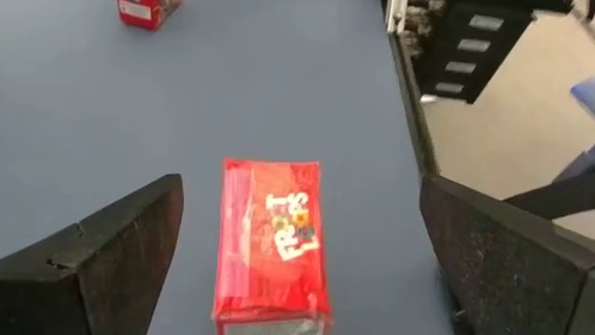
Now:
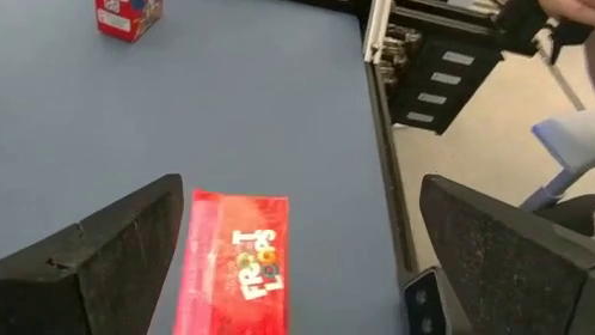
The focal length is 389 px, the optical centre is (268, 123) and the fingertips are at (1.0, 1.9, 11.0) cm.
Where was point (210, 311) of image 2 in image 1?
[249, 272]
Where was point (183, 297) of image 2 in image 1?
[222, 260]
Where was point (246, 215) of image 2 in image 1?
[278, 181]
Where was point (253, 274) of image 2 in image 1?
[289, 236]
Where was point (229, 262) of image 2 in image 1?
[265, 225]
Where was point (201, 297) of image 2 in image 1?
[239, 259]
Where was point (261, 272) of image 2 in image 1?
[296, 233]
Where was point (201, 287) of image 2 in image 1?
[238, 250]
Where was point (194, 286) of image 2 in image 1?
[231, 249]
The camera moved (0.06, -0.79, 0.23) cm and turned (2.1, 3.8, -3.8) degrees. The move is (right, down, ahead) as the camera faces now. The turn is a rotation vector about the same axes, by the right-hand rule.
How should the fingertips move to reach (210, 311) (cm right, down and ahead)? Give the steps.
In image 1: (249, 272)
Lens distortion: small
With the camera's turn undone = (249, 272) rotated by (-2.1, -3.8, 3.8) degrees = (212, 287)
Disparity in y = 287 − 311 = -24 px
Pixels from centre = 287 − 123 = 164 px
Depth = (focal length × move down − pixels from centre × move ahead) / disparity = (389 × (-0.79) − 164 × 0.23) / (-24) = (-307.31 − 37.72) / (-24) = -345.03 / (-24) = 14.4 cm
Right of the camera = (x − centre x) × depth / focal length = (210 − 268) × 14.4 / 389 = -2.1 cm
Down from the camera = (y − centre y) × depth / focal length = (311 − 123) × 14.4 / 389 = 7.0 cm
From the fingertips = (right, down, depth) − fingertips = (-2.1, 7.0, 14.4) − (1.0, 1.9, 11.0) = (-3.1, 5.1, 3.4) cm
Between the fingers? no
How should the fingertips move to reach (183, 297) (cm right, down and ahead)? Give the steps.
In image 1: (222, 260)
Lens distortion: small
With the camera's turn undone = (222, 260) rotated by (-2.1, -3.8, 3.8) degrees = (185, 274)
Disparity in y = 274 − 297 = -23 px
Pixels from centre = 274 − 123 = 151 px
Depth = (focal length × move down − pixels from centre × move ahead) / disparity = (389 × (-0.79) − 151 × 0.23) / (-23) = (-307.31 − 34.73) / (-23) = -342.04 / (-23) = 14.9 cm
Right of the camera = (x − centre x) × depth / focal length = (183 − 268) × 14.9 / 389 = -3.3 cm
Down from the camera = (y − centre y) × depth / focal length = (297 − 123) × 14.9 / 389 = 6.7 cm
From the fingertips = (right, down, depth) − fingertips = (-3.3, 6.7, 14.9) − (1.0, 1.9, 11.0) = (-4.3, 4.8, 3.9) cm
Between the fingers? no
